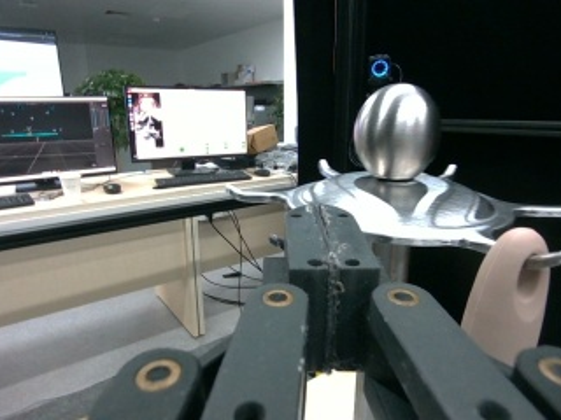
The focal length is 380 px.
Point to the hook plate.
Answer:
(430, 205)

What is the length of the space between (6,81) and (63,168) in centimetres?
257.8

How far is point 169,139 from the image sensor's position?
68.39 inches

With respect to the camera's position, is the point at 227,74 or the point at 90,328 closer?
the point at 90,328

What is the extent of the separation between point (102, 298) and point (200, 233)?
44.9 centimetres

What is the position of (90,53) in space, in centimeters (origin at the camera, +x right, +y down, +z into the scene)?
(-240.7, -198.5, 482.4)

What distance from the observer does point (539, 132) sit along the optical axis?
0.964m

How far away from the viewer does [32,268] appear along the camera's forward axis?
1303 mm

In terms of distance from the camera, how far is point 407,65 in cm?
121.9

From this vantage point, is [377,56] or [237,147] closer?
[377,56]

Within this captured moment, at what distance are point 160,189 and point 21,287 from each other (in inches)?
22.49

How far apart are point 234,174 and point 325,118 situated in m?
0.572

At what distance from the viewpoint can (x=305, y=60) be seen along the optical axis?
1.284 meters

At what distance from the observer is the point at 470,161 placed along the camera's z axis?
1.123m

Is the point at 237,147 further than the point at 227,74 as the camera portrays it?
No

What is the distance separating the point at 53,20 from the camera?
13.706 feet

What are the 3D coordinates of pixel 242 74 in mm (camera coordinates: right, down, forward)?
(-507, -1827, 5127)

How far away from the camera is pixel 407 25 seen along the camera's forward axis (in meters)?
1.196
